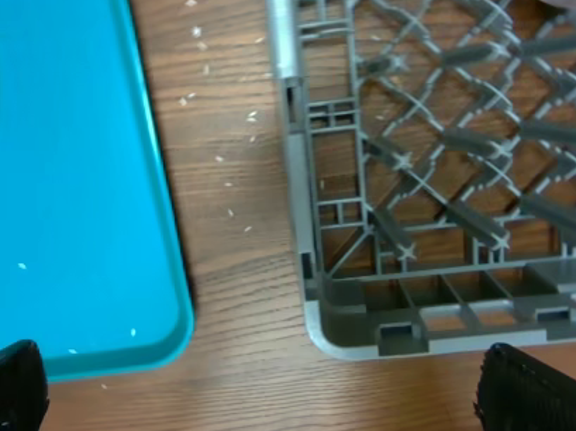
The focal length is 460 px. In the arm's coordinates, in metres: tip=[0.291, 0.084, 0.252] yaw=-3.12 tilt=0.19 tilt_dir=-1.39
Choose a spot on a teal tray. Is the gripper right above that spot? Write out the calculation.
Teal tray: at (31, 255)
Where the gripper would land: (273, 164)
Offset right in the picture ~ -0.199 m
Offset up in the picture ~ -0.078 m
Picture right, in the arm's axes = (cos(yaw), sin(yaw)) = (cos(-3.12), sin(-3.12)) = (-1.000, -0.022)
Picture up, in the arm's axes = (-sin(yaw), cos(yaw)) = (0.022, -1.000)
Move = offset right * picture right + offset up * picture up = -0.199 * (-1.000, -0.022) + (-0.078) * (0.022, -1.000) = (0.197, 0.082) m
Goal = tip + move = (0.291, 0.084) + (0.197, 0.082) = (0.488, 0.166) m
Distance to move = sqrt(0.197**2 + 0.082**2) = 0.213 m
Lined up (within 0.02 m)? 0.213 >= 0.02, so no
